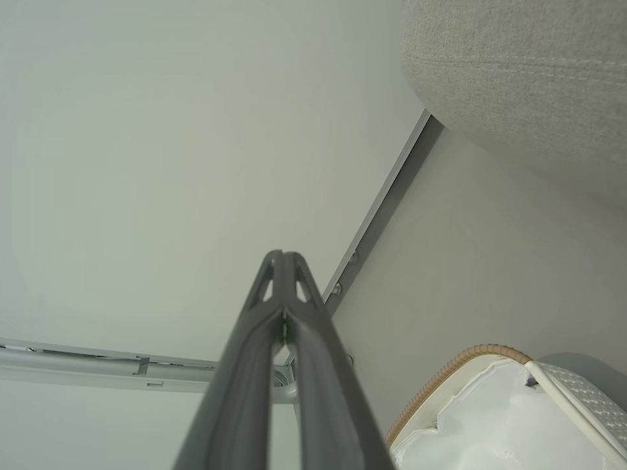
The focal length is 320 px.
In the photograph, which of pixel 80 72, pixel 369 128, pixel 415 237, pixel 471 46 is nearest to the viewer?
pixel 471 46

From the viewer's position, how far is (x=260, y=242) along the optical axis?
2.374 feet

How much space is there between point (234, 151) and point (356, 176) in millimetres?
264

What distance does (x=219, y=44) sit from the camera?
0.508m

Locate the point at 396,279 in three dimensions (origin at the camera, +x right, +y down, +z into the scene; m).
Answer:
(0.183, 0.099, 0.740)

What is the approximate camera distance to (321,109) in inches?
23.93

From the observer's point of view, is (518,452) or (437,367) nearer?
(518,452)

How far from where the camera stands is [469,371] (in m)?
0.402

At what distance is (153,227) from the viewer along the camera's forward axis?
0.633m

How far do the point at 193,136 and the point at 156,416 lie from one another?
602 millimetres

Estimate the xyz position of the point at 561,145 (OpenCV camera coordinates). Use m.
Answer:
(0.159, -0.058, 0.221)

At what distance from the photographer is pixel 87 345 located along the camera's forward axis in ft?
2.410

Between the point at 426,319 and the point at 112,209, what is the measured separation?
0.649m

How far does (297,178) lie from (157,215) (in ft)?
0.981

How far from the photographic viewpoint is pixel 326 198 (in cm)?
71.1

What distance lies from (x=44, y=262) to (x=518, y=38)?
80.5 centimetres

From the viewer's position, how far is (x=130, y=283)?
0.683 m

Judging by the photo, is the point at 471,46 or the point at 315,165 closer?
the point at 471,46

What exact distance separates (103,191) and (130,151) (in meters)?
0.099

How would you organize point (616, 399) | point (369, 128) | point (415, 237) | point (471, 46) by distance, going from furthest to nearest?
point (415, 237), point (369, 128), point (616, 399), point (471, 46)

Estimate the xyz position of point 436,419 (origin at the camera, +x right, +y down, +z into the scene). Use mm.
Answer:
(163, 245, 442)

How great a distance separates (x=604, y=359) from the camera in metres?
0.396

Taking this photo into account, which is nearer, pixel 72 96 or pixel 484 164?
pixel 72 96
